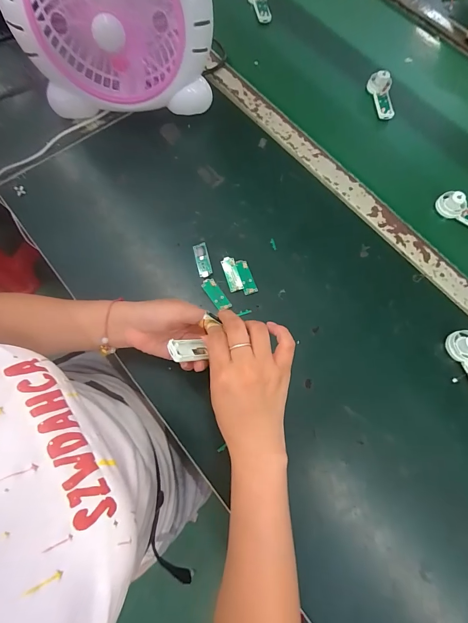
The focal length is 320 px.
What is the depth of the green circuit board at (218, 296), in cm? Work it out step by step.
Opposite edges: (205, 279), (227, 309)
Actual size ~ 5.0 cm
Size in the image = sqrt((227 - 205)**2 + (309 - 279)**2) = 37 px
Distance from the camera = focal length * actual size / size in the image = 320 * 5.0 / 37 = 43.2 cm
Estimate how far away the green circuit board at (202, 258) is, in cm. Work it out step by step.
Opposite edges: (198, 243), (207, 278)
Actual size ~ 5.0 cm
Size in the image = sqrt((207 - 198)**2 + (278 - 243)**2) = 36 px
Distance from the camera = focal length * actual size / size in the image = 320 * 5.0 / 36 = 44.4 cm
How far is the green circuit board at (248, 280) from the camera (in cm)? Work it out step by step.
Opposite edges: (241, 260), (251, 294)
Actual size ~ 5.0 cm
Size in the image = sqrt((251 - 241)**2 + (294 - 260)**2) = 35 px
Distance from the camera = focal length * actual size / size in the image = 320 * 5.0 / 35 = 45.7 cm
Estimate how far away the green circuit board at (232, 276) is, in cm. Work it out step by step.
Opposite edges: (226, 257), (237, 291)
Actual size ~ 5.1 cm
Size in the image = sqrt((237 - 226)**2 + (291 - 257)**2) = 36 px
Distance from the camera = focal length * actual size / size in the image = 320 * 5.1 / 36 = 45.3 cm
